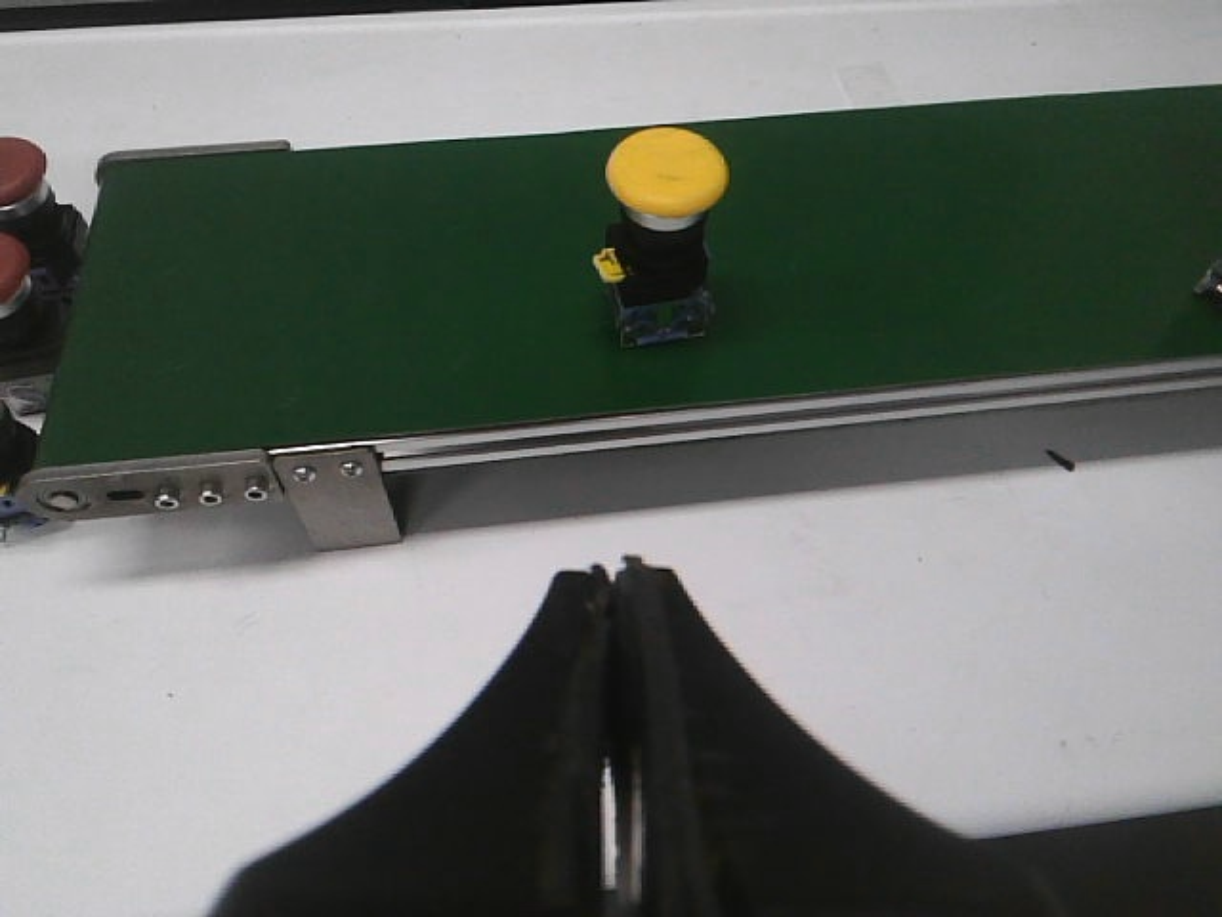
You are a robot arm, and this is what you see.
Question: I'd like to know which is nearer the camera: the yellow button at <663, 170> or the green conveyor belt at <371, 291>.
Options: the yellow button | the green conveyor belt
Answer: the yellow button

